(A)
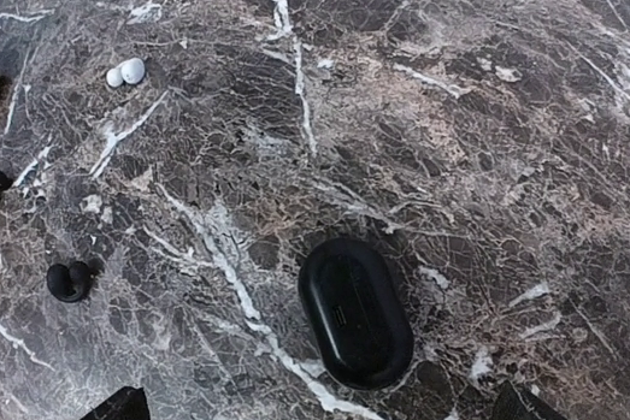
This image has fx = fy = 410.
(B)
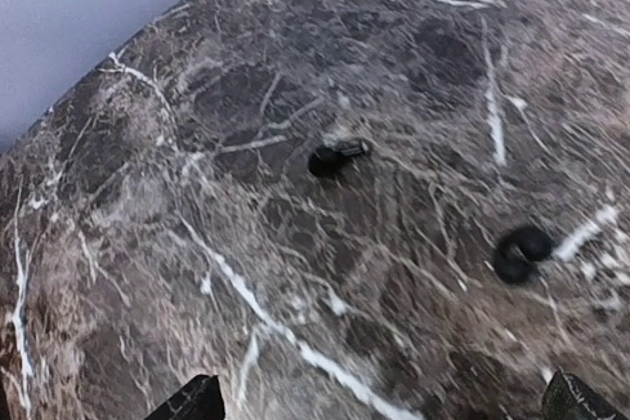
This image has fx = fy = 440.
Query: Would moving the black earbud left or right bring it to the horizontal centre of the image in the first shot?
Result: right
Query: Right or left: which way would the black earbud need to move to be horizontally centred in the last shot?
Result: left
